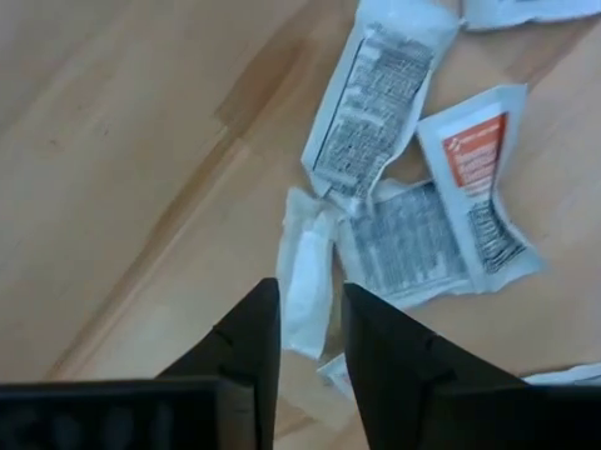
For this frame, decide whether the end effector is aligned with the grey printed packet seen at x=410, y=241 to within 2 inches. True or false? True.
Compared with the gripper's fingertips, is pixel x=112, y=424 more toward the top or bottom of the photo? Bottom.
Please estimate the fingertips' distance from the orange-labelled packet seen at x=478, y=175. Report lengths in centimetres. 6 centimetres.
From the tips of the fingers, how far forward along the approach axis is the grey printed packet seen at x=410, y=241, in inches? 1 inch.
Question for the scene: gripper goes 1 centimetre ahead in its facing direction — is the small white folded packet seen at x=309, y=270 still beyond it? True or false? True.
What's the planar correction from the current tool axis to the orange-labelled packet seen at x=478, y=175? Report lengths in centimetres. 5 centimetres right, 3 centimetres up.
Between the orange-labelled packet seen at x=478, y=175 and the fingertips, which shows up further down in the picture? The fingertips.
